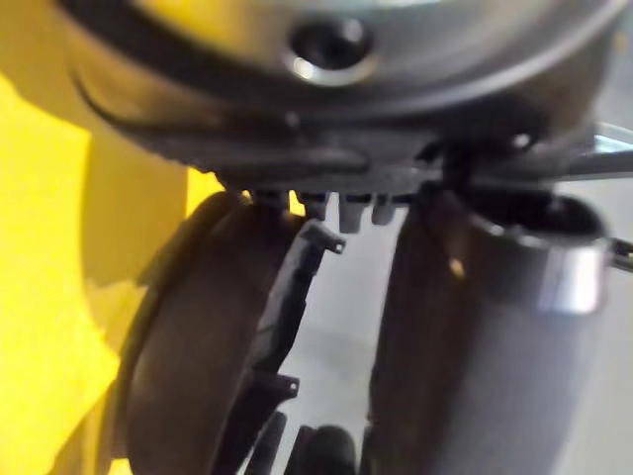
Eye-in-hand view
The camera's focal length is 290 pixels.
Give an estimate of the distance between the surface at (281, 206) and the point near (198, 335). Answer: 5.4cm.
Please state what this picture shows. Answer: The picture is a blurry close-up of dark, glossy mechanical-looking parts, with bright yellow on the left and a pale grey background.
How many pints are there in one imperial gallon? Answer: There are eight imperial pints in one imperial gallon.
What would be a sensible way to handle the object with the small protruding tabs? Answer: Gently, without bending the tabs.
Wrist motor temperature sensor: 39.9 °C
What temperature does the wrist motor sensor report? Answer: 39.9 °C
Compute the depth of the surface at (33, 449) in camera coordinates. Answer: 7.6cm.
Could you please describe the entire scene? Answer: A dark, shiny rounded part with a round recess spans the top of the view, and two long dark parts extend below it. Small tabs protrude from one of the lower parts and from the underside of the upper one. A bright yellow area fills the left side, while the rest of the background is pale grey.
